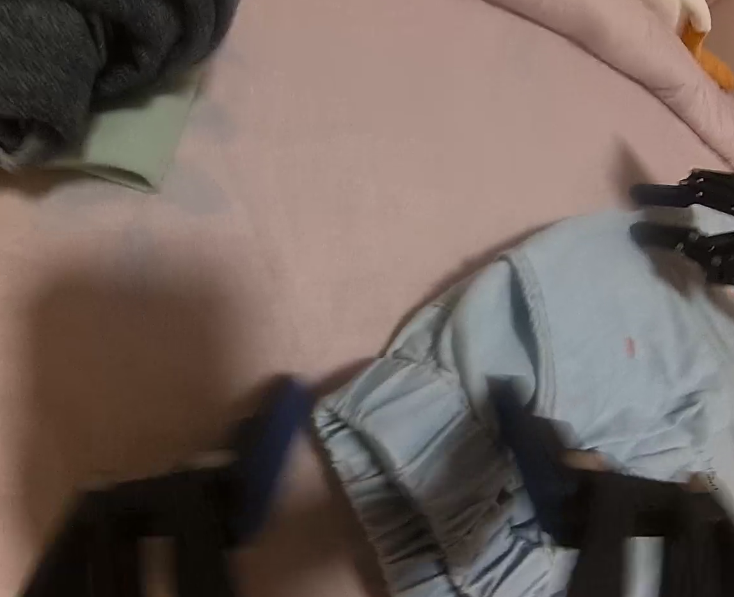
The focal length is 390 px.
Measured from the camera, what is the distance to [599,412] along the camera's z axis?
136 mm

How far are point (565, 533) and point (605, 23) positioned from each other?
42.5 cm

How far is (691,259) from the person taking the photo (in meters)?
0.193

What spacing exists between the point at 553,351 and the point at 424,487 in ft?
0.218

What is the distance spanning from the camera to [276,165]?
0.443ft

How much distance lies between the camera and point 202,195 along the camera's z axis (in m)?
0.121

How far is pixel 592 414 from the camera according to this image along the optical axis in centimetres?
13.4

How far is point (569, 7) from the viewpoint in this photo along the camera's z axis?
0.811 ft

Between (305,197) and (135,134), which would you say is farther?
(305,197)

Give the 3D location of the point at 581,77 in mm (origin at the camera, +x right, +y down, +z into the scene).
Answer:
(186, -195, 268)

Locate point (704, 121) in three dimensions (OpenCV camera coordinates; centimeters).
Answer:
(50.4, -26.7, 38.2)

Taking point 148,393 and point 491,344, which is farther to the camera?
point 491,344

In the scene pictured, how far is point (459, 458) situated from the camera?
0.339ft

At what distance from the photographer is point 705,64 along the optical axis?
0.460 metres

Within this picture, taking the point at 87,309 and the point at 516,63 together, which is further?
the point at 516,63

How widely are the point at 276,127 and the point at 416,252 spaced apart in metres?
0.074

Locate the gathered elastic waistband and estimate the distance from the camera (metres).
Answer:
[423,507], 0.096 metres

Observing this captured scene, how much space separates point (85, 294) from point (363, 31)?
0.602 feet
